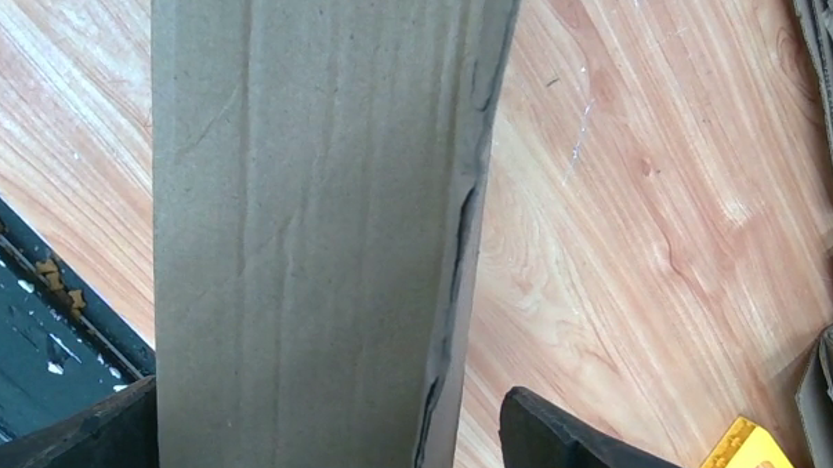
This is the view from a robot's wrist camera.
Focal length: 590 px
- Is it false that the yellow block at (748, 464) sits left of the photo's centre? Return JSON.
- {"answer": "yes"}
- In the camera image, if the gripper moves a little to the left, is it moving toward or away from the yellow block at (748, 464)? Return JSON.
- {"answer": "away from"}
